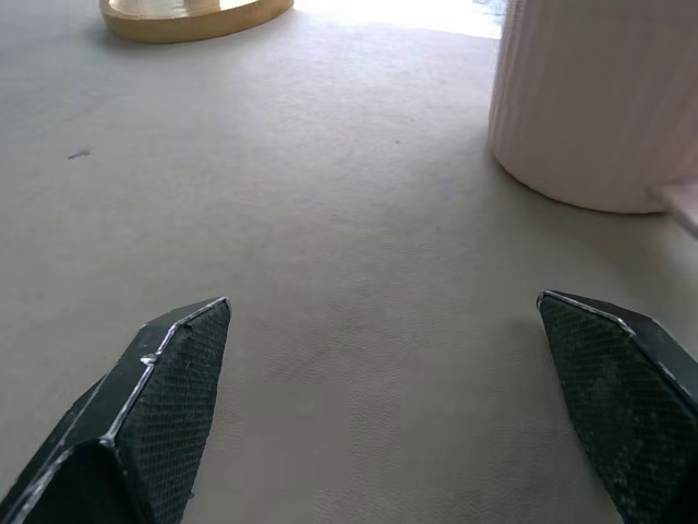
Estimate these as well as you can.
Comparing how far pixel (315, 22) and pixel (348, 287) are from the camera, the farther is pixel (315, 22).
Measured from the camera, pixel (614, 341) is 0.072m away.
Of pixel (224, 57) and pixel (446, 122), the camera is closer to pixel (446, 122).
Pixel (279, 94) lies at roughly 0.199m from the camera.
Measured from the camera, pixel (602, 477) is 0.074m away.
Pixel (348, 287) lies at a distance from pixel (446, 122) of about 0.092m.
